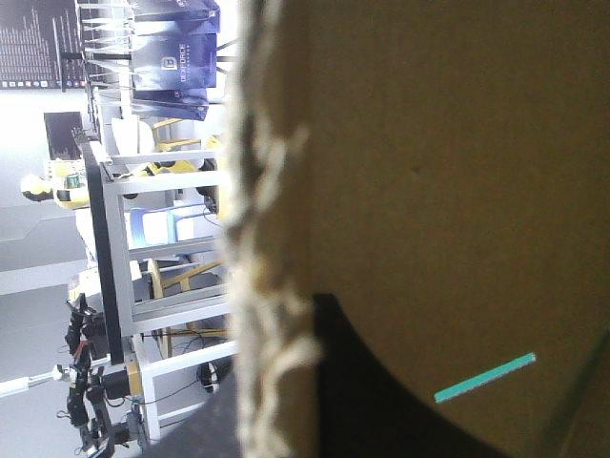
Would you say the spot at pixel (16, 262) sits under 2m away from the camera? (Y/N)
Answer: N
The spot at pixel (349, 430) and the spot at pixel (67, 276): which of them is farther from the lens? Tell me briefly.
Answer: The spot at pixel (67, 276) is the more distant one.
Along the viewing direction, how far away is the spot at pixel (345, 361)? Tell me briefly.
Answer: Maybe 0.08m.
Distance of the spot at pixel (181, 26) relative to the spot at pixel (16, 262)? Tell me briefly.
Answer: It's about 3.40m.
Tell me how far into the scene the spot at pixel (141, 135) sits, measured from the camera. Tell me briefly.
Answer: Somewhere near 3.66m.
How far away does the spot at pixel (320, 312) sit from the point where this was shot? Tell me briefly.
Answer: That's 0.10m.
